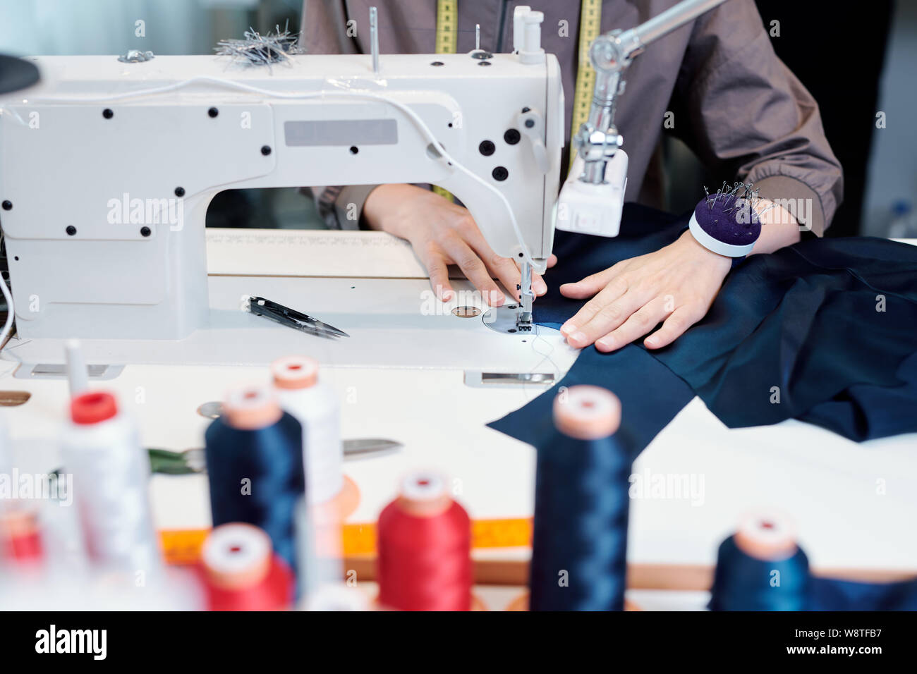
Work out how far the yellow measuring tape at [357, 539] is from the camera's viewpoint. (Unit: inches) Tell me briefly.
Roughly 37.2 inches.

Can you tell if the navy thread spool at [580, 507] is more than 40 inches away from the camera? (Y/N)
N

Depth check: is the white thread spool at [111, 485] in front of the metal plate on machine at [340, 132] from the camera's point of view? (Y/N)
Y

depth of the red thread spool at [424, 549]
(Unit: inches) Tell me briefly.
It's 31.9 inches away.

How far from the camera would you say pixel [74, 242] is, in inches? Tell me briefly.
I'd say 48.0 inches.

